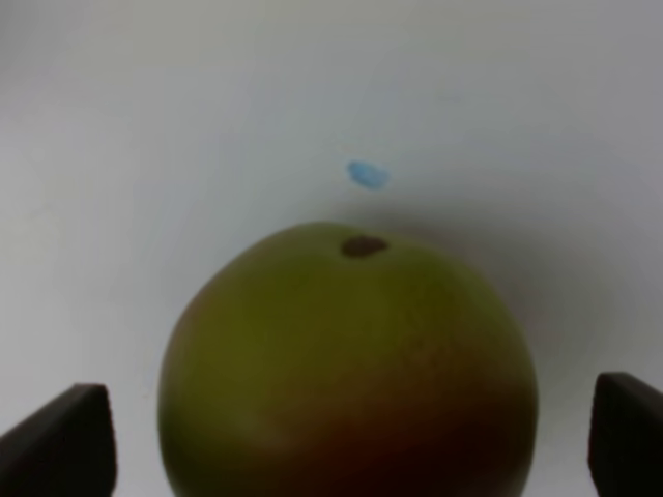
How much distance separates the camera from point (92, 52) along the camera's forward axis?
16.7 centimetres

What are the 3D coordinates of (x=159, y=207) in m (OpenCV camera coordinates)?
(-0.047, -0.012, 0.171)

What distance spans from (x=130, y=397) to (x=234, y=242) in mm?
54

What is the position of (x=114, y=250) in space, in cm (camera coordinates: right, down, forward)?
(-6.0, -0.1, 17.3)

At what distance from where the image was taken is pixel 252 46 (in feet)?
0.54

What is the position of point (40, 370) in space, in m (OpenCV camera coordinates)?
(-0.082, 0.033, 0.178)

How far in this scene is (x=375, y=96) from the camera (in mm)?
162

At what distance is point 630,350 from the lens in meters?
0.17

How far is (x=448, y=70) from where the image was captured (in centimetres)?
16.0

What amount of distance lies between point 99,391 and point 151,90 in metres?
0.09

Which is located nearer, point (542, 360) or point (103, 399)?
point (103, 399)

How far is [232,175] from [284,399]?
83 mm

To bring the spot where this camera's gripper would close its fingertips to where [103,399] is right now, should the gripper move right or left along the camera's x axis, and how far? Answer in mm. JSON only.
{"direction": "left", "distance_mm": 46}

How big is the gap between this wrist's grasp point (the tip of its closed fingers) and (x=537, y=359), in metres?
0.07

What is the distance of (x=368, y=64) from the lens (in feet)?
0.53

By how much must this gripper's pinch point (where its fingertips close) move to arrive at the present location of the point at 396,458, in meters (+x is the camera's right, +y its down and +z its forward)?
(0.006, 0.002, -0.020)

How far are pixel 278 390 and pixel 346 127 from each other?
0.08 metres

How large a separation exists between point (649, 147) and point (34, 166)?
162 millimetres

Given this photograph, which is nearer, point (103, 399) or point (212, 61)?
point (103, 399)

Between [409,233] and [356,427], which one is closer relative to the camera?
[356,427]

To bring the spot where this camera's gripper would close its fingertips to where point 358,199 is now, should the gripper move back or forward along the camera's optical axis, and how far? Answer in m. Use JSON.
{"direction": "forward", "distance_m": 0.045}

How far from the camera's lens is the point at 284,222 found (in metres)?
0.17

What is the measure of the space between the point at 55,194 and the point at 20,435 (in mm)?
92

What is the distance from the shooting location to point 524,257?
16.5 centimetres

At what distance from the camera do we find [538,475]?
6.78 inches
